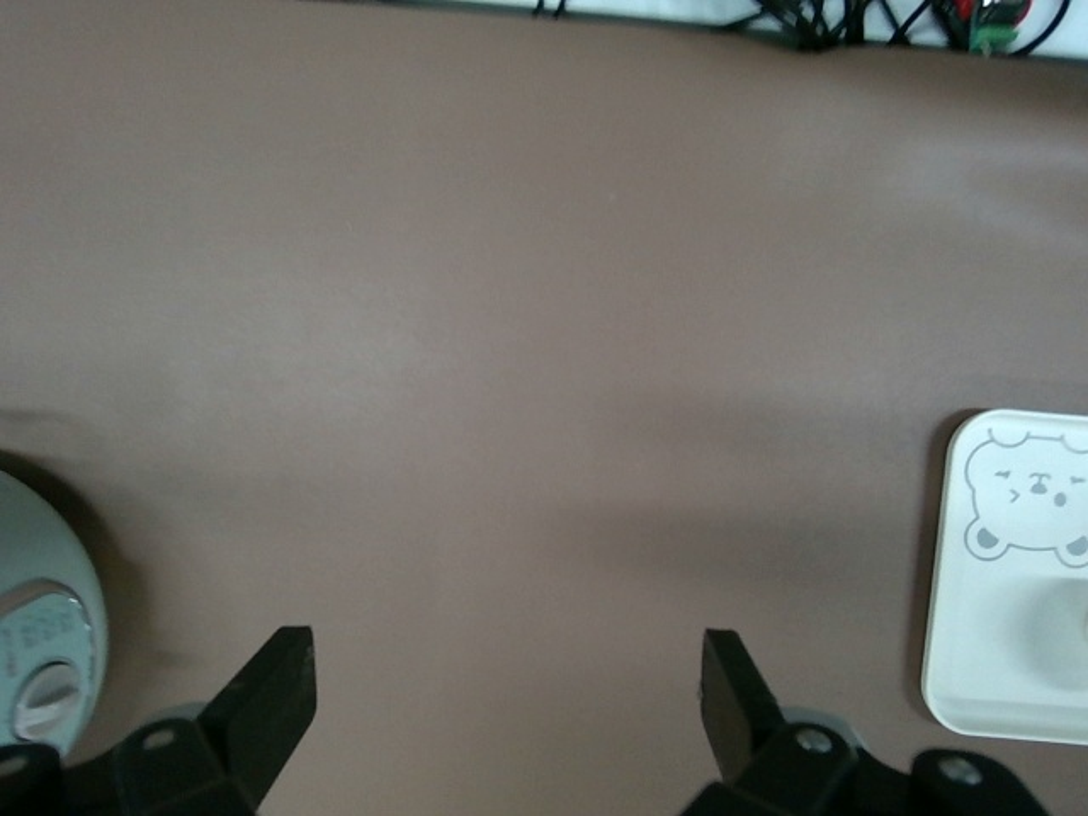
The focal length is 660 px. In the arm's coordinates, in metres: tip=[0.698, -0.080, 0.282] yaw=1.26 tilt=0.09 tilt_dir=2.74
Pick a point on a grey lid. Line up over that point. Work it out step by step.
Grey lid: at (33, 631)
Spot straight below the gripper: (532, 508)
Error right in the image ~ -0.276 m
Error up in the image ~ -0.050 m
Image right, in the arm's axes = (cos(yaw), sin(yaw)) = (cos(1.26), sin(1.26)) = (0.306, 0.952)
Image up, in the arm's axes = (-sin(yaw), cos(yaw)) = (-0.952, 0.306)
Move = error right * image right + error up * image up = -0.276 * (0.306, 0.952) + (-0.050) * (-0.952, 0.306) = (-0.037, -0.278) m
Target = tip + move = (0.698, -0.080) + (-0.037, -0.278) = (0.661, -0.358) m
Distance to move = sqrt((-0.037)**2 + (-0.278)**2) = 0.280 m
Lined up before the move (within 0.02 m)? 0.280 >= 0.02, so no
